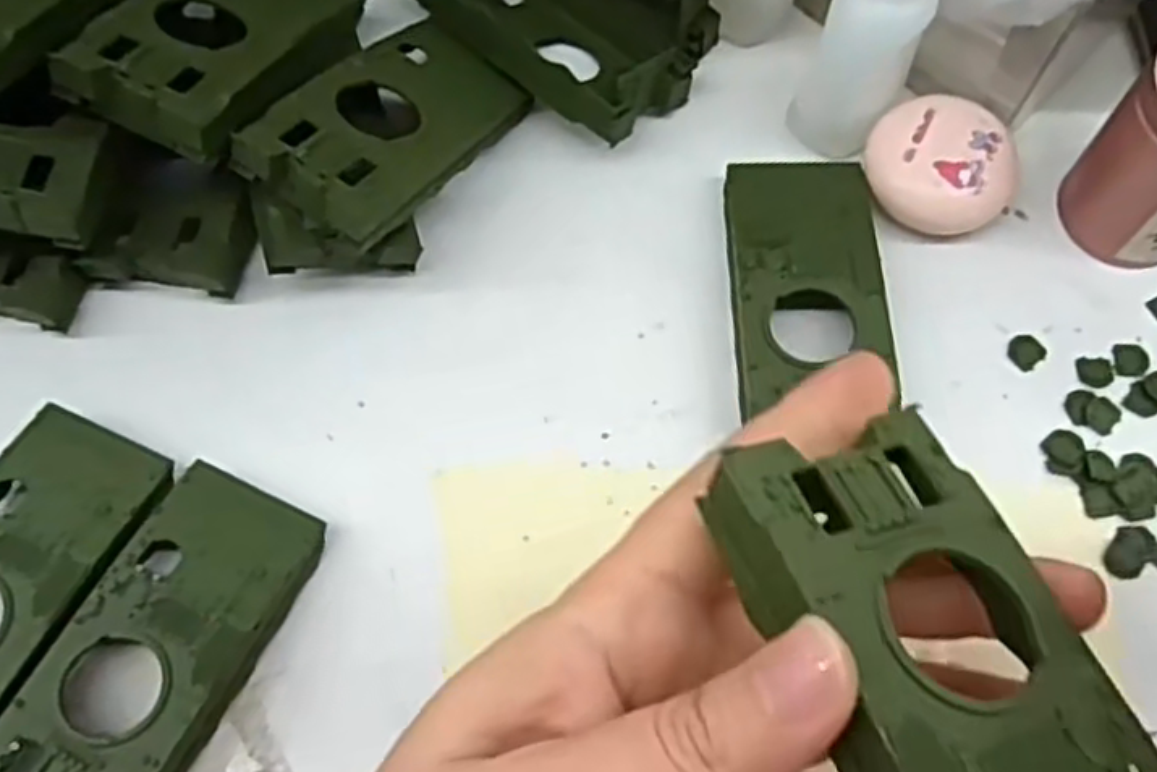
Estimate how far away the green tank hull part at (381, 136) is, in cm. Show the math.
Edge pixels: (291, 206), (467, 48)
Real size: about 7.4 cm
Apparent size = sqrt((467 - 291)^2 + (206 - 48)^2) = 237 px
Focal length: about 990 px
Distance from the camera = focal length * real size / apparent size = 990 * 7.4 / 237 = 30.9 cm
